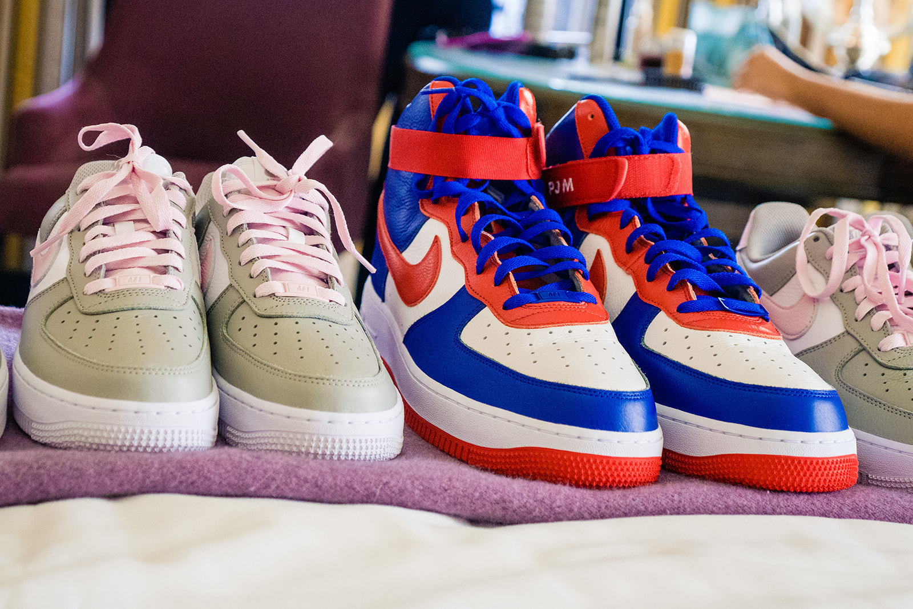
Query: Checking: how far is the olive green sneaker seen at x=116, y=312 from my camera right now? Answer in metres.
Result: About 0.521m.
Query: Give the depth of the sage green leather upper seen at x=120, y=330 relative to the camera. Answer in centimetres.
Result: About 51.1cm.
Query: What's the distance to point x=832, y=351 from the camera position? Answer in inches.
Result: About 24.7in.
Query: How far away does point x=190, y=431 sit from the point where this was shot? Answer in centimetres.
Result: About 50.6cm.
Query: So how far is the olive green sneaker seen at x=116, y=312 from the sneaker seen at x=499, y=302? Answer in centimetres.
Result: About 20.4cm.
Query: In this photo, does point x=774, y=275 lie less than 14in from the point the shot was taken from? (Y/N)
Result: N.
